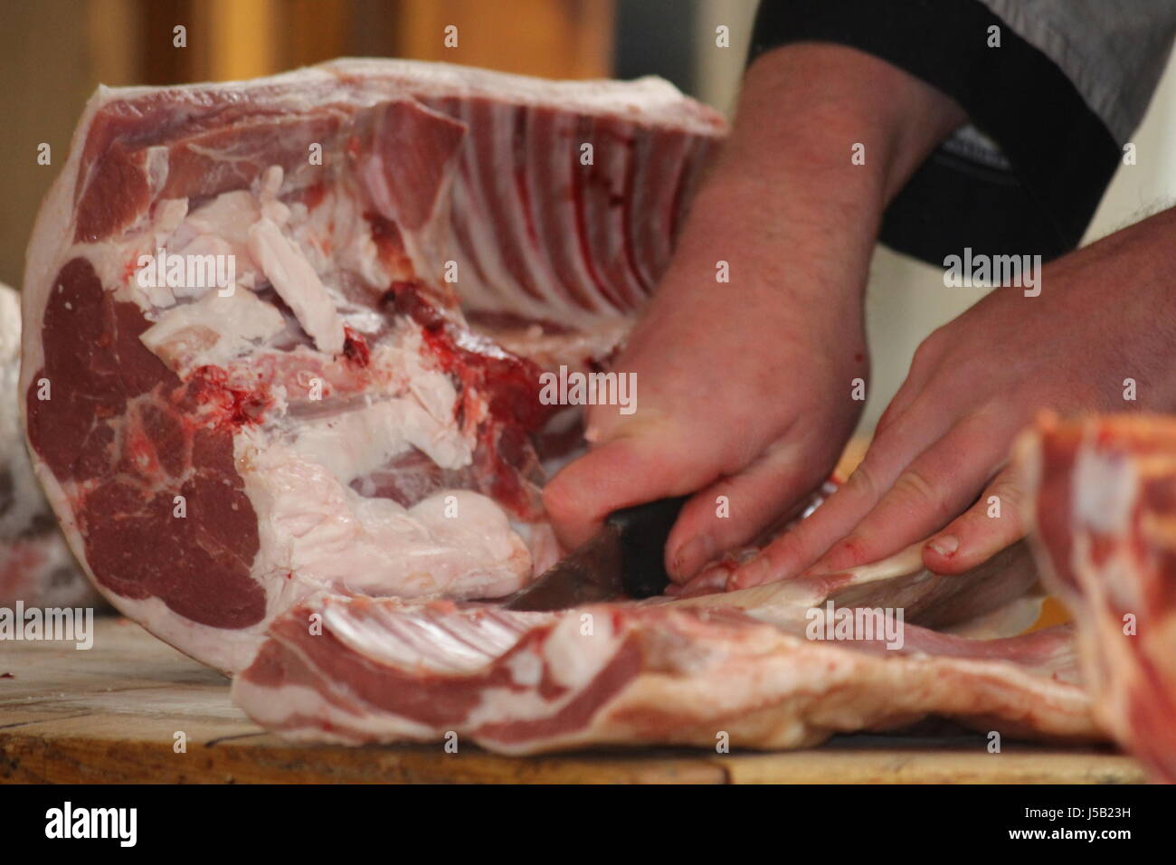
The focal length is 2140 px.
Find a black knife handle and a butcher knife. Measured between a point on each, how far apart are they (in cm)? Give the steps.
Black knife handle: pixel (646, 544), depth ≈ 92.4 cm
Butcher knife: pixel (610, 562), depth ≈ 90.9 cm
Difference across the image ≈ 1.7 cm
Depth difference = 92.4 - 90.9 = 1.5 cm
Distance = sqrt(difference across the image^2 + depth difference^2) = sqrt(1.7^2 + 1.5^2) = 2.3 cm
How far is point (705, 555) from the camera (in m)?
0.928
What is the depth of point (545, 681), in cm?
69.4
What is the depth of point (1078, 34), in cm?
102.1
